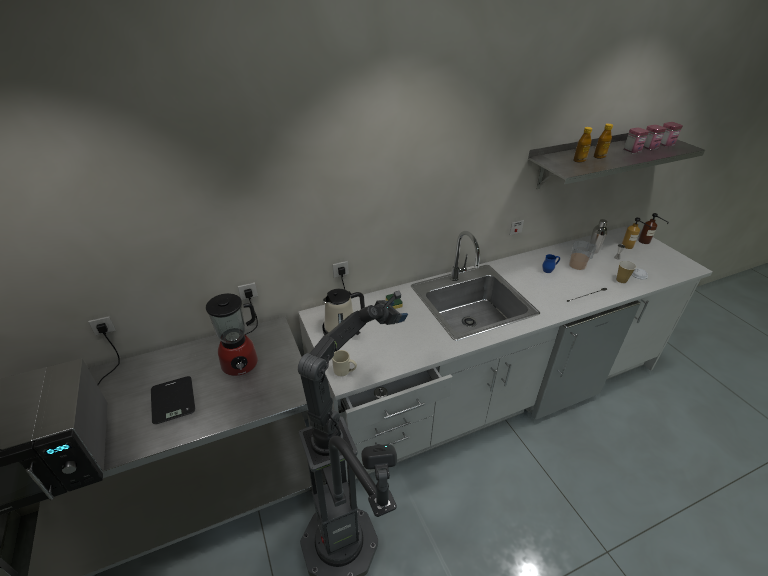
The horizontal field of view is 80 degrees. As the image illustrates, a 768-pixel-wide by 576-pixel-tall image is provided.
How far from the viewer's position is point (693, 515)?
2.492 meters

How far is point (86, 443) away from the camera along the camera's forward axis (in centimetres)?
159.9

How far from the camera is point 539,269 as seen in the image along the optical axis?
2.761 metres

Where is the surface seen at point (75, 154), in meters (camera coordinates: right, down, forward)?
(-1.100, -0.476, 1.623)

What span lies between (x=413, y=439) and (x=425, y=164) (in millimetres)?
1480

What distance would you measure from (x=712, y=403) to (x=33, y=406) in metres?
3.792

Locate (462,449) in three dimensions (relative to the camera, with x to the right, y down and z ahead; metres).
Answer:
(0.484, 0.996, 2.807)

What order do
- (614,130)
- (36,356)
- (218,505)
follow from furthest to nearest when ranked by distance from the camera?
(614,130), (218,505), (36,356)

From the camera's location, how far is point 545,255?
288.5 centimetres

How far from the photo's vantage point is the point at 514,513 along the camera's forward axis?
2.495 meters

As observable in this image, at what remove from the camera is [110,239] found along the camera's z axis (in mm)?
1837

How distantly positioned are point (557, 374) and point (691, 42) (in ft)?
6.472

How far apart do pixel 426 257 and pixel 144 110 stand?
1531mm

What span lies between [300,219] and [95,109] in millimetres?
875

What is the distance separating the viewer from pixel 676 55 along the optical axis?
2491mm

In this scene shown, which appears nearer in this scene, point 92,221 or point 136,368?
point 92,221

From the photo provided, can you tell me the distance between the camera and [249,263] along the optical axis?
2154mm

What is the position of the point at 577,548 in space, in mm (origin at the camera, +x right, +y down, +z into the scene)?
(1000, 1346, 2353)

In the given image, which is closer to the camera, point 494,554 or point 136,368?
point 136,368

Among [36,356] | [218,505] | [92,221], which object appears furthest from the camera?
[218,505]

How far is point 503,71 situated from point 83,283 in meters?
2.072

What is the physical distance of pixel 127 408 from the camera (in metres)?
1.940

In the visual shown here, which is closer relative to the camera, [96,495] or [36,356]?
[36,356]
